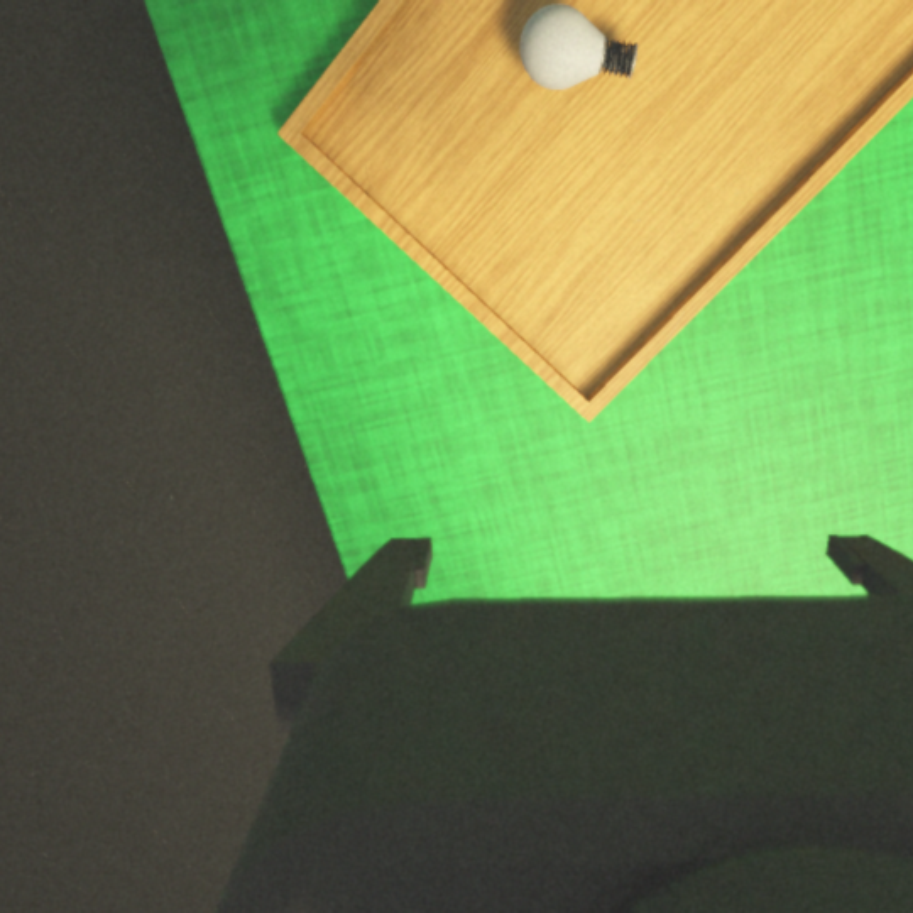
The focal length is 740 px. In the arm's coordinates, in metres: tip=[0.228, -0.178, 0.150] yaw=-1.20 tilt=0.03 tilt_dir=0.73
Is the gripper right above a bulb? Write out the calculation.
Bulb: at (570, 49)
Where the gripper would land: (575, 373)
Error right in the picture: about -0.007 m
Error up in the picture: about 0.135 m
Picture right, in the arm's axes = (cos(yaw), sin(yaw)) = (cos(-1.20), sin(-1.20)) = (0.362, -0.932)
Picture up, in the arm's axes = (-sin(yaw), cos(yaw)) = (0.932, 0.362)
Move = error right * picture right + error up * picture up = -0.007 * (0.362, -0.932) + 0.135 * (0.932, 0.362) = (0.123, 0.055) m
Goal = tip + move = (0.228, -0.178) + (0.123, 0.055) = (0.351, -0.123) m
Distance to move = sqrt(0.123^2 + 0.055^2) = 0.135 m
Lined up (within 0.02 m)? 0.135 >= 0.02, so no
